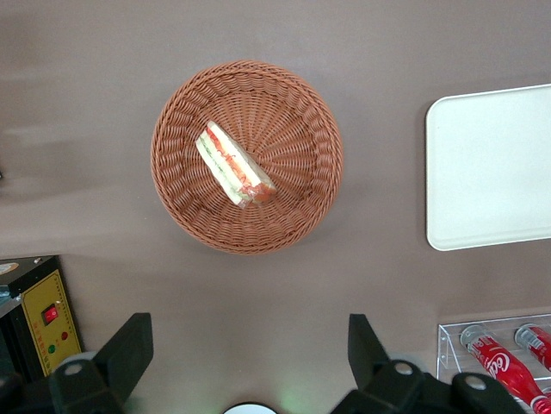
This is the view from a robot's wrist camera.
(1) from the fingertips, is the sandwich under 17 cm away
Yes or no?
Solution: no
(2) The gripper must shift which way to line up with the round reddish-brown basket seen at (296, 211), left or right? Use a full sentence.
Solution: With respect to the fingers, the round reddish-brown basket is located on the right.
(3) With 67 cm more along my pointing direction, would I still be short of the round reddish-brown basket? Yes or no?
Solution: no
